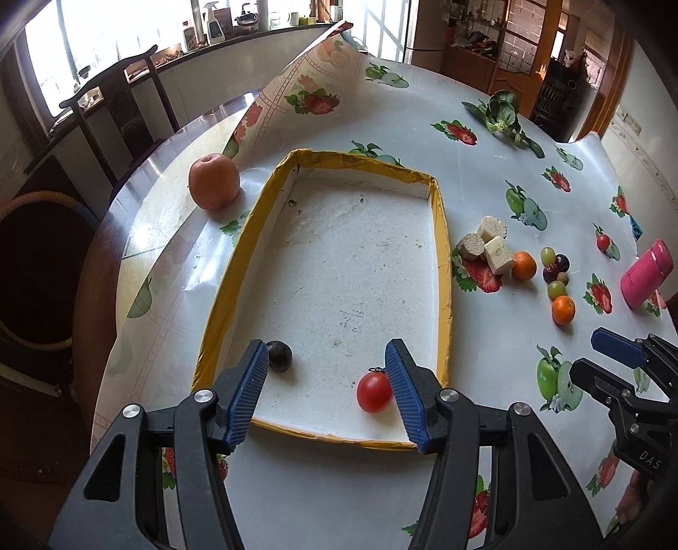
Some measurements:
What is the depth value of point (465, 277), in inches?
The camera is 10.3 inches from point (465, 277).
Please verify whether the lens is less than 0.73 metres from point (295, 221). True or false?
True.
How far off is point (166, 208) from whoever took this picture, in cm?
That's 36.5 centimetres.
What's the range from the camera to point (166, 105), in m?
Maybe 0.785 metres.
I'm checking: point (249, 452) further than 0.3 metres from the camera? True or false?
False.
